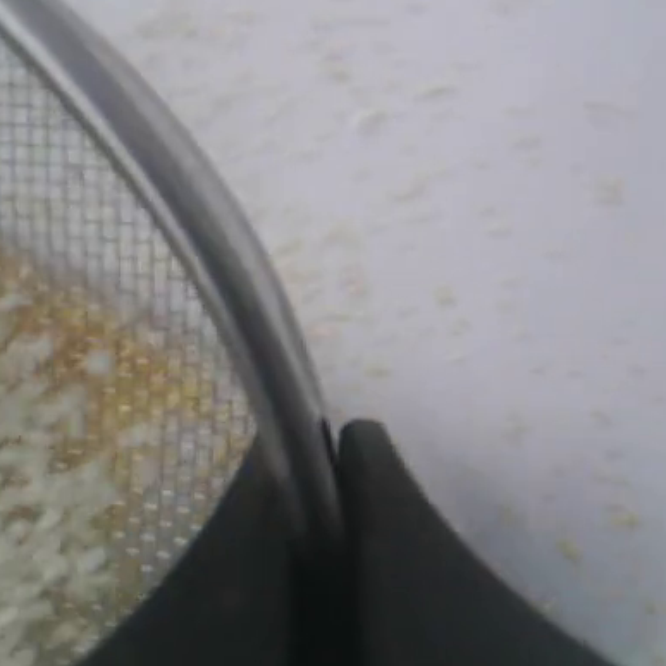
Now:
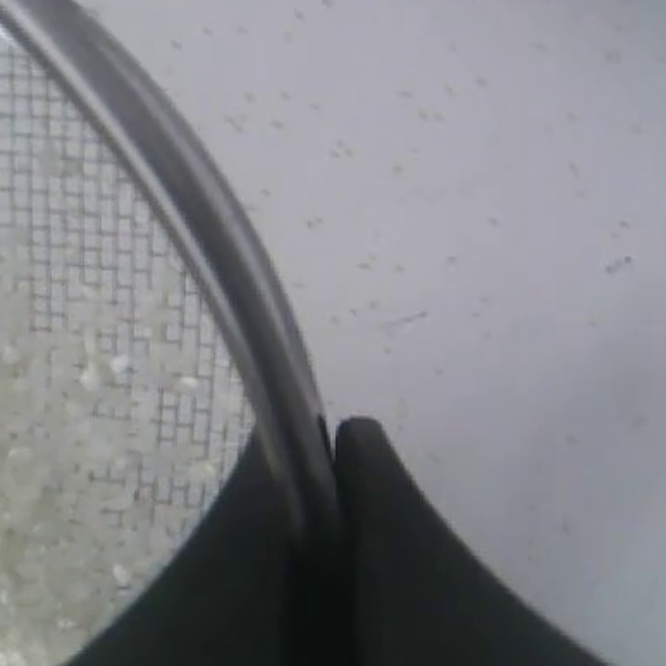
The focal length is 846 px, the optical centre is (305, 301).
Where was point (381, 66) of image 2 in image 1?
out of view
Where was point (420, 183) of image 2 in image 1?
out of view
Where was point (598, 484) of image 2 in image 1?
out of view
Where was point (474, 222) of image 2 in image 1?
out of view
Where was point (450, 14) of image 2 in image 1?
out of view
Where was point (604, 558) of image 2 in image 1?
out of view
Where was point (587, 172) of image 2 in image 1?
out of view
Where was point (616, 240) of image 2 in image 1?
out of view
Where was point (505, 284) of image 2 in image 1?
out of view
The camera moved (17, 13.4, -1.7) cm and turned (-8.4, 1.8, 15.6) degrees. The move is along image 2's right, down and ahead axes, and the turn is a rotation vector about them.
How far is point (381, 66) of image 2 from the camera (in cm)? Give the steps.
In image 1: out of view, so can't triangulate
Depth by eye ≈ 23.1 cm
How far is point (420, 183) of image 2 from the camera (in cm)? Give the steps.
In image 1: out of view, so can't triangulate
Depth by eye ≈ 23.8 cm
